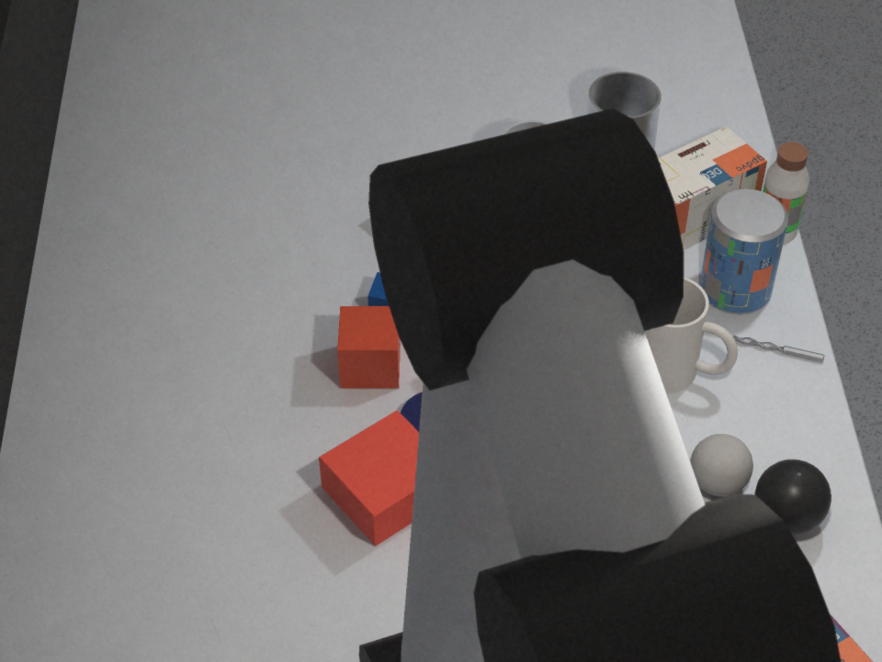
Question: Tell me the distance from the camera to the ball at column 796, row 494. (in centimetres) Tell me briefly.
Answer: Depth: 138 centimeters.

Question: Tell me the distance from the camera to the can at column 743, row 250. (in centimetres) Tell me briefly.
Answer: Depth: 153 centimeters.

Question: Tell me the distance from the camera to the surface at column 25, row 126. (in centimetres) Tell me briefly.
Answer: Depth: 164 centimeters.

